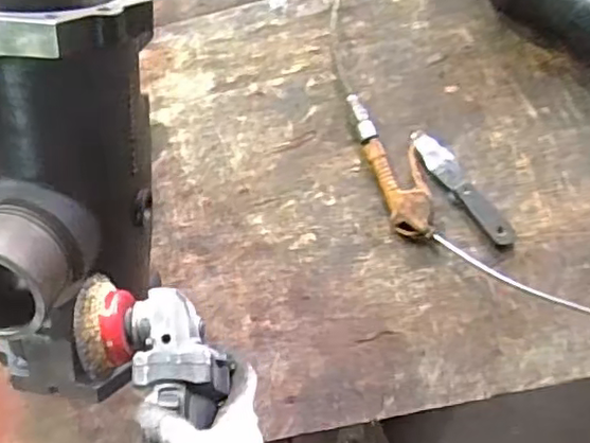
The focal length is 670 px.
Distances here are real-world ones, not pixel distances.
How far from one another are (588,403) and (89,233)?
119.4 cm

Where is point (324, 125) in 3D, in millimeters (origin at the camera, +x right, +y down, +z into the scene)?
(35, -125, 918)

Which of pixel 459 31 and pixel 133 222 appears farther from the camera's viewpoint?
pixel 459 31

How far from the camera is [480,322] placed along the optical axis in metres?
0.866

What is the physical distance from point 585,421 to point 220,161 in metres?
0.999

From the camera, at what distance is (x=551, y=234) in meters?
0.893

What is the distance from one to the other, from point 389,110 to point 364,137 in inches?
2.48

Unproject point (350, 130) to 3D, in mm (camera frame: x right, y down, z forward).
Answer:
(68, -116, 908)

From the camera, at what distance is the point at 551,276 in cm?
88.9

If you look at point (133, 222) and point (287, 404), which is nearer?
point (133, 222)

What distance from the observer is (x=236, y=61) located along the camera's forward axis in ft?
3.057

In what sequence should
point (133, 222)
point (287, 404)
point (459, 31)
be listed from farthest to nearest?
1. point (459, 31)
2. point (287, 404)
3. point (133, 222)

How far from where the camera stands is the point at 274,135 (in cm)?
91.7

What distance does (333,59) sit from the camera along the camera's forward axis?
3.034 ft

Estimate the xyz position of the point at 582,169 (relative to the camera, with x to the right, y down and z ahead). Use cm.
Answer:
(36.5, -6.3, 92.1)

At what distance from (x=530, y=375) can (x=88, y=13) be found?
0.660m

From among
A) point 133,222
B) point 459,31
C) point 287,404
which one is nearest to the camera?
point 133,222

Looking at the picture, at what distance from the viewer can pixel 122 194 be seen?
628mm

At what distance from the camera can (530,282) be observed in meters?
0.892

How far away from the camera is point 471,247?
34.92 inches

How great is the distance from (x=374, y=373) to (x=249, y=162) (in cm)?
32.2

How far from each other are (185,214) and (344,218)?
0.693 feet
